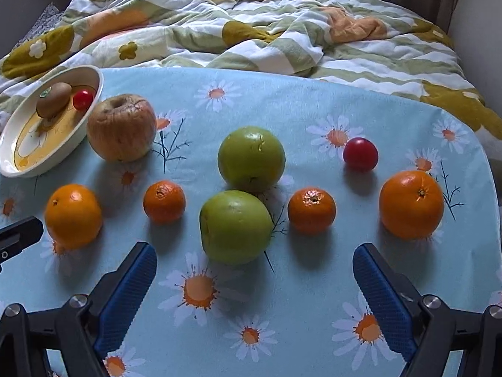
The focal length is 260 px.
- Euclidean the bowl located at (32, 144)–the small red tomato located at (359, 154): 16.2 inches
- the green fruit located at (236, 226) aperture needed: 1.9 inches
- the bowl located at (32, 144) distance from lens: 10.8 inches
